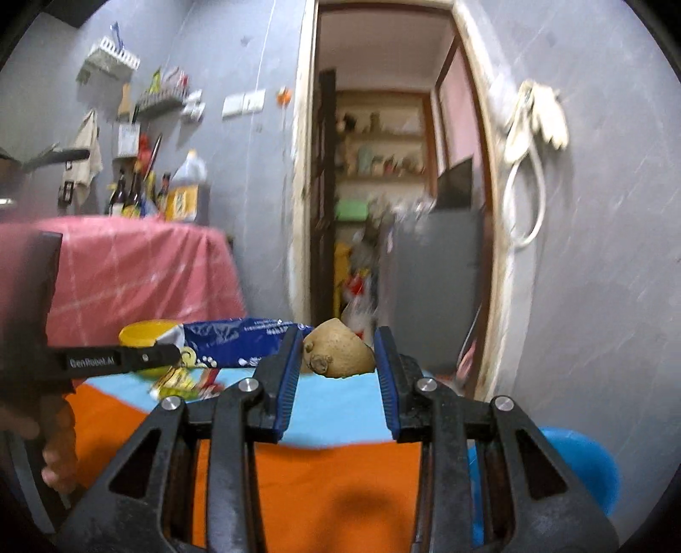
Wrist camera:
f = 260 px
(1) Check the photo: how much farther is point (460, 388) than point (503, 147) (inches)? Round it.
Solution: 14
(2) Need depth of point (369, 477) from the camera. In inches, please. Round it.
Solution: 6
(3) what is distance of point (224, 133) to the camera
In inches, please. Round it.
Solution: 32
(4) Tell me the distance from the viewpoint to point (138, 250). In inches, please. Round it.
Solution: 16
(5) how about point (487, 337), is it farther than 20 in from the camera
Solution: yes
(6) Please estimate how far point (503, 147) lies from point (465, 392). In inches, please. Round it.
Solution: 39
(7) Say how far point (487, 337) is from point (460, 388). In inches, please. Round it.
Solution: 16
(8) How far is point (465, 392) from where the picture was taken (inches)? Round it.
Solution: 38
